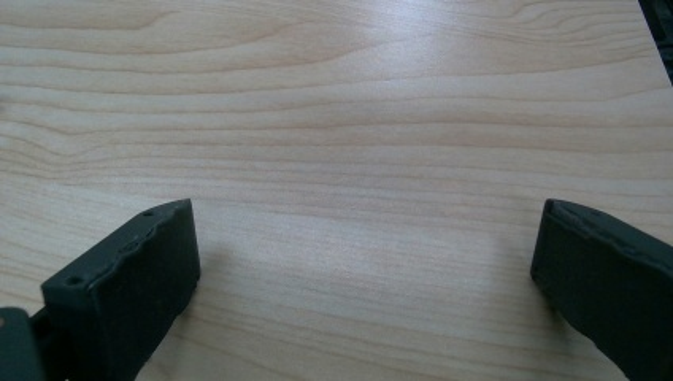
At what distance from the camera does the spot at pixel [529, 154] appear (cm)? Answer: 11.3
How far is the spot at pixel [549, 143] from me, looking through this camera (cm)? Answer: 11.5
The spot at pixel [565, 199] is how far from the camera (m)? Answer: 0.106
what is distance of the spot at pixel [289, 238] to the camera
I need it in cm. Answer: 10.0
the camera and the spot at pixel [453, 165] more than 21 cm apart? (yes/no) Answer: no
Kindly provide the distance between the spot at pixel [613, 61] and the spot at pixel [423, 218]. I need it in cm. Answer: 10.4
